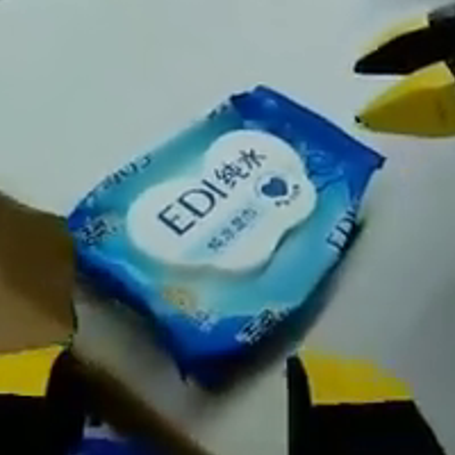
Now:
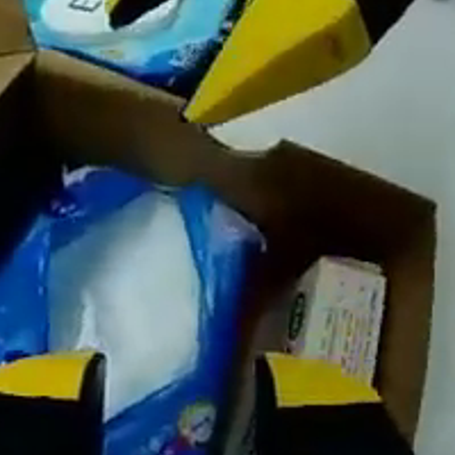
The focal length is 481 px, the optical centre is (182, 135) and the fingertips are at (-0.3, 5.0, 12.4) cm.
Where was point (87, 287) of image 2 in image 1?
out of view
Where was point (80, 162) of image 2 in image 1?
[103, 422]
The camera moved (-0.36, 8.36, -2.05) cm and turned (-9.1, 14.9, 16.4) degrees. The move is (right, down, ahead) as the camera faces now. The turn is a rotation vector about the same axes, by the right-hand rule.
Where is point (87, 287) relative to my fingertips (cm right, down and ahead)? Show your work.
In image 1: out of view, so can't triangulate
Depth ≈ 15.6 cm
Right of the camera ≈ -3.2 cm
Down from the camera ≈ 5.2 cm
From the fingertips = (right, down, depth) − fingertips = (-3.2, 5.2, 15.6) − (-0.3, 5.0, 12.4) = (-2.9, 0.2, 3.2) cm
Would closing now pinch that exact spot? no
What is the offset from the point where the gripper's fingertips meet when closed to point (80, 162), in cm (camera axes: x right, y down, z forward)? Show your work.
In image 1: (103, 422)
Lens distortion: too large to triangulate
Depth ≈ 18.6 cm
Right of the camera = (x − centre x) × depth ÷ focal length = (80 − 182) × 18.6 ÷ 481 = -3.9 cm
Down from the camera = (y − centre y) × depth ÷ focal length = (162 − 135) × 18.6 ÷ 481 = 1.0 cm
From the fingertips = (right, down, depth) − fingertips = (-3.9, 1.0, 18.6) − (-0.3, 5.0, 12.4) = (-3.6, -4.0, 6.2) cm
Would closing now pinch that exact spot? no
